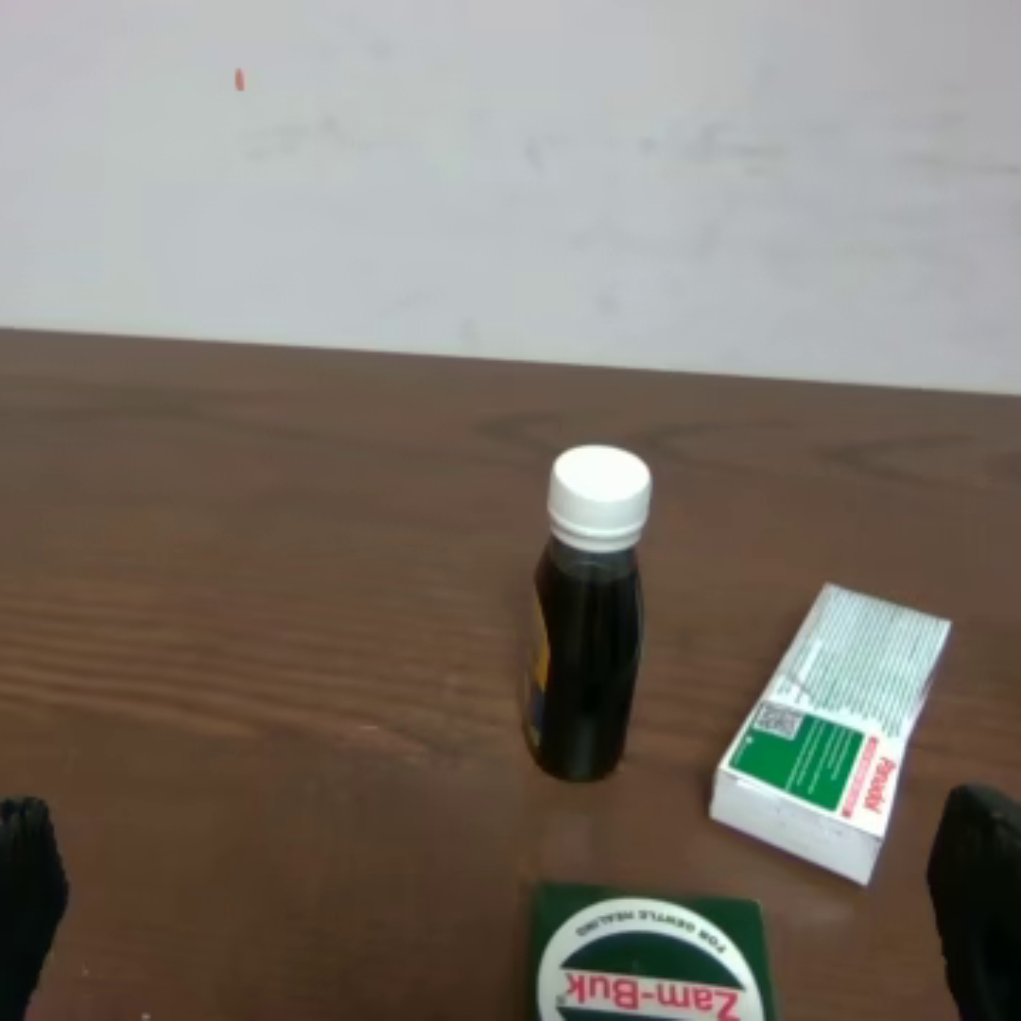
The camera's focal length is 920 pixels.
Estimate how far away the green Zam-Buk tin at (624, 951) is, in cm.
23.8
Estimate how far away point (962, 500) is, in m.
0.48
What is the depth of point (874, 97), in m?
0.51
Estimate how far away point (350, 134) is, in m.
0.55
